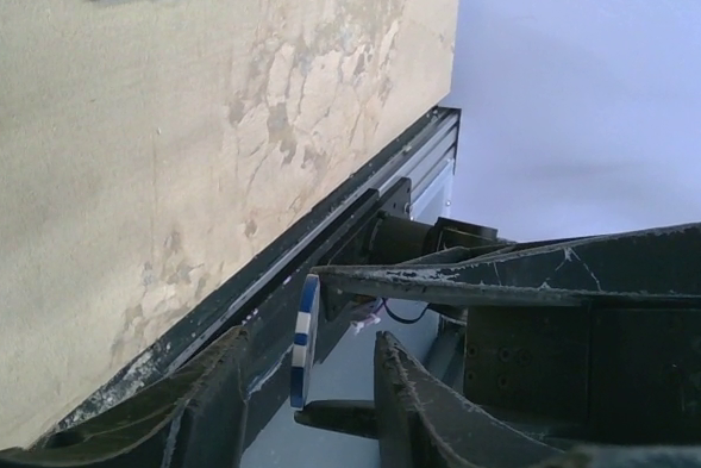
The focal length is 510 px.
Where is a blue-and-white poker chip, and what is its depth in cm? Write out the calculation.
Location: (305, 332)
Edge pixels: (296, 408), (312, 274)
Apparent size = √((312 - 296)² + (408 - 274)²) = 135 px
Physical size ≈ 3.7 cm
Depth = focal length · physical size / apparent size = 510 · 3.7 / 135 = 14.0 cm
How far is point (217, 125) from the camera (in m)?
0.296
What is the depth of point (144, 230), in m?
0.267
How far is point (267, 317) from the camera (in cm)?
39.4
